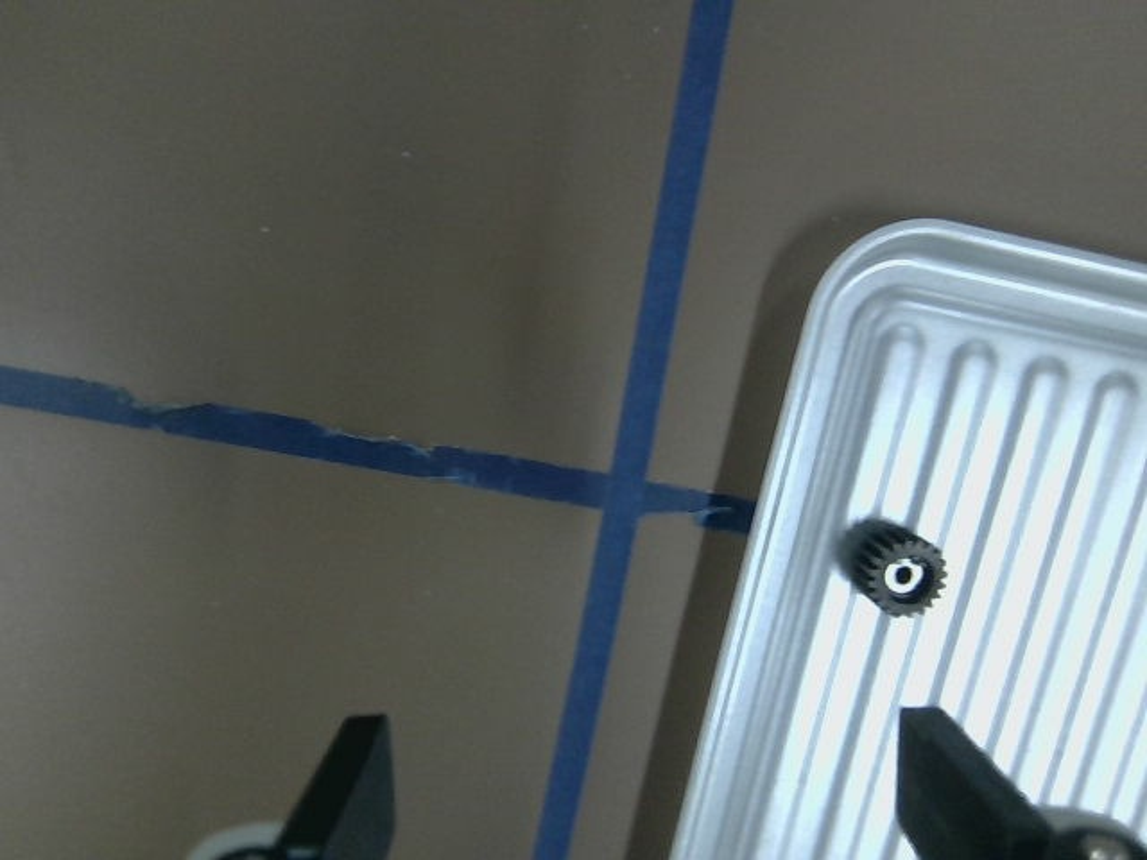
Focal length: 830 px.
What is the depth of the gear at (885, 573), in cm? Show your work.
True span ~ 2.0 cm
Endpoints: (870, 597), (913, 533)
Span in the image = sqrt((913 - 870)**2 + (597 - 533)**2) = 77 px
Depth = focal length * true span / span in the image = 830 * 2.0 / 77 = 21.6 cm
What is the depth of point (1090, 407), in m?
0.222
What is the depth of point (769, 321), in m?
0.217
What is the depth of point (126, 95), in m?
0.204
